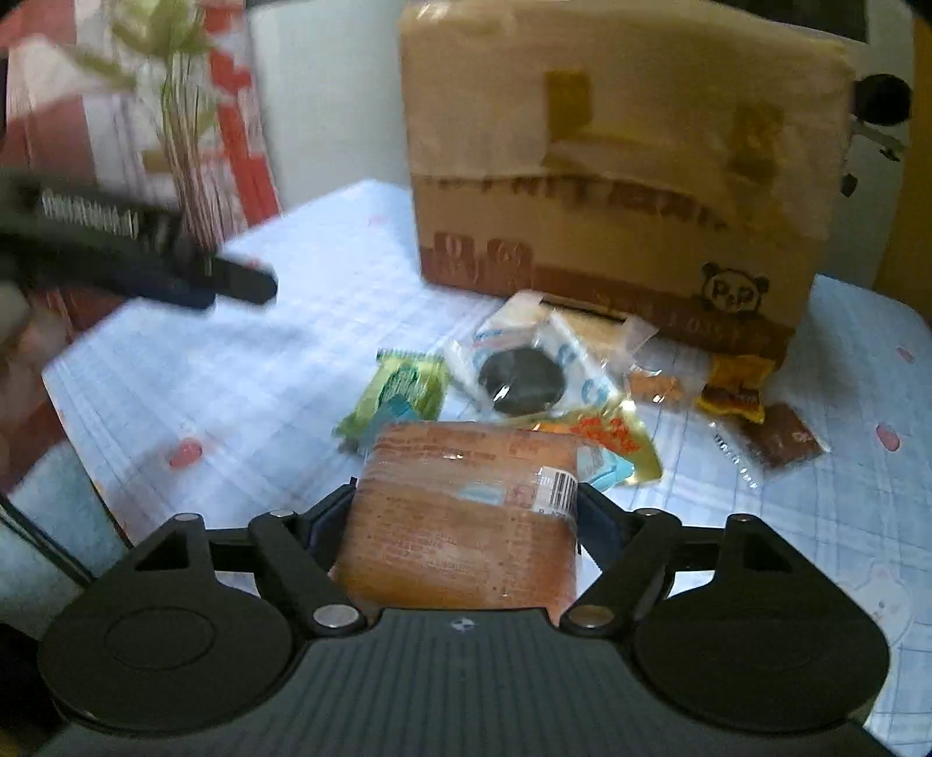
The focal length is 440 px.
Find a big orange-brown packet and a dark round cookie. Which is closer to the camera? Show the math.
Big orange-brown packet: at (461, 513), depth: about 11.5 cm
Dark round cookie: at (521, 378), depth: about 23.1 cm
Compare the depths: 11.5 < 23.1
Answer: big orange-brown packet
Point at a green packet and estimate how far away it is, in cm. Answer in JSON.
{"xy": [401, 390], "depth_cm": 23.1}
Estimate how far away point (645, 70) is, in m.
0.17
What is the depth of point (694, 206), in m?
0.21
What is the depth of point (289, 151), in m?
1.02
